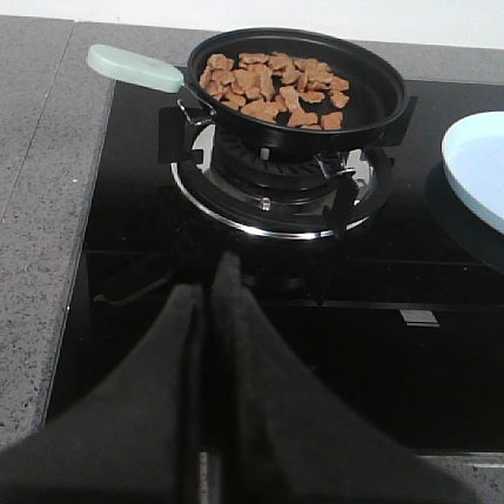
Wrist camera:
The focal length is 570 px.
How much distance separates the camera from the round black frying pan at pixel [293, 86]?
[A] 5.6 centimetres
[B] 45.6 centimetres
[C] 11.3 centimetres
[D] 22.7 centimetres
B
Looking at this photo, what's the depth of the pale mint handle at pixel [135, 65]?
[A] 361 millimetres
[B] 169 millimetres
A
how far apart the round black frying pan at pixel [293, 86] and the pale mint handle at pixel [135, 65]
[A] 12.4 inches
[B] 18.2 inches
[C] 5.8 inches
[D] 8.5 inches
C
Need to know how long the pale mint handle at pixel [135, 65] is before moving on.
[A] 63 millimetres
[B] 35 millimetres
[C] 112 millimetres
A
